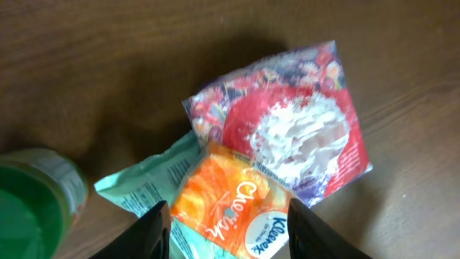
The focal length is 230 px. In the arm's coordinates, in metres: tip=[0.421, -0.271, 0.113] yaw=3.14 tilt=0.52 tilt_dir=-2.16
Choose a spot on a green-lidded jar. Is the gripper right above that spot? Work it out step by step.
Green-lidded jar: pixel (44, 186)
Going straight down, the gripper lands at: (204, 183)
Offset right in the image ≈ -0.084 m
Offset up in the image ≈ 0.003 m
Image right, in the arm's axes = (cos(yaw), sin(yaw)) = (cos(3.14), sin(3.14)) = (-1.000, 0.002)
Image up, in the arm's axes = (-sin(yaw), cos(yaw)) = (-0.002, -1.000)
Move = offset right × image right + offset up × image up = -0.084 × (-1.000, 0.002) + 0.003 × (-0.002, -1.000) = (0.084, -0.003) m
Target = tip + move = (0.421, -0.271) + (0.084, -0.003) = (0.505, -0.274) m
Length of the move = √(0.084² + (-0.003)²) = 0.084 m
Lined up (within 0.02 m)? 0.084 ≥ 0.02, so no
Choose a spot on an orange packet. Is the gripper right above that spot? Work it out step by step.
Orange packet: pixel (231, 205)
Going straight down, the gripper lands at: (204, 183)
Offset right in the image ≈ 0.016 m
Offset up in the image ≈ -0.014 m
Image right, in the arm's axes = (cos(yaw), sin(yaw)) = (cos(3.14), sin(3.14)) = (-1.000, 0.002)
Image up, in the arm's axes = (-sin(yaw), cos(yaw)) = (-0.002, -1.000)
Move = offset right × image right + offset up × image up = 0.016 × (-1.000, 0.002) + (-0.014) × (-0.002, -1.000) = (-0.016, 0.014) m
Target = tip + move = (0.421, -0.271) + (-0.016, 0.014) = (0.405, -0.257) m
Length of the move = √((-0.016)² + 0.014²) = 0.021 m
Lined up (within 0.02 m)? 0.021 ≥ 0.02, so no
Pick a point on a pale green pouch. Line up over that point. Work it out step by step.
Pale green pouch: pixel (144, 184)
Going straight down, the gripper lands at: (204, 183)
Offset right in the image ≈ -0.036 m
Offset up in the image ≈ -0.008 m
Image right, in the arm's axes = (cos(yaw), sin(yaw)) = (cos(3.14), sin(3.14)) = (-1.000, 0.002)
Image up, in the arm's axes = (-sin(yaw), cos(yaw)) = (-0.002, -1.000)
Move = offset right × image right + offset up × image up = -0.036 × (-1.000, 0.002) + (-0.008) × (-0.002, -1.000) = (0.036, 0.008) m
Target = tip + move = (0.421, -0.271) + (0.036, 0.008) = (0.457, -0.263) m
Length of the move = √(0.036² + 0.008²) = 0.037 m
Lined up already (within 0.02 m)? 0.037 ≥ 0.02, so no
